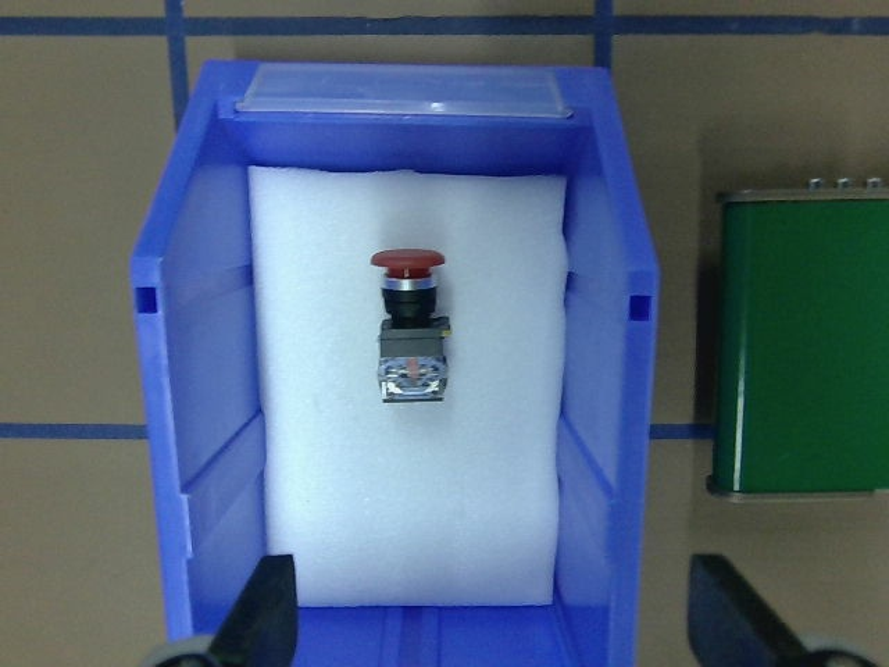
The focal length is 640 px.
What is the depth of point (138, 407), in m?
0.40
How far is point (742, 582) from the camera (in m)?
0.13
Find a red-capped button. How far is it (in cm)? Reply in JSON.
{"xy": [403, 263], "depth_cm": 33.0}
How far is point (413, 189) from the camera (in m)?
0.34
